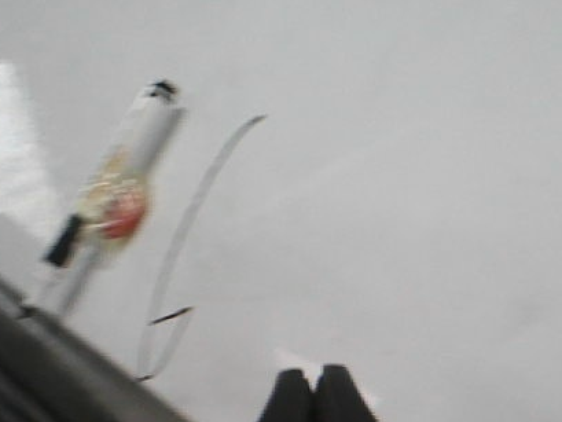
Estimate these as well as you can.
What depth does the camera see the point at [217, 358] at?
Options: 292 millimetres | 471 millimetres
292 millimetres

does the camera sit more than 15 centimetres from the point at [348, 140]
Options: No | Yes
Yes

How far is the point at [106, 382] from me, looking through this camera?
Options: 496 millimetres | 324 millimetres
324 millimetres

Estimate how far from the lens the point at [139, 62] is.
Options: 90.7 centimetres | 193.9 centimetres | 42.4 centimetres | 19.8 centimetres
42.4 centimetres

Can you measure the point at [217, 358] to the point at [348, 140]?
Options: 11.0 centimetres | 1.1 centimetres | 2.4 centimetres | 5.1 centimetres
11.0 centimetres

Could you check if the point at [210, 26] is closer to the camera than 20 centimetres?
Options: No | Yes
No

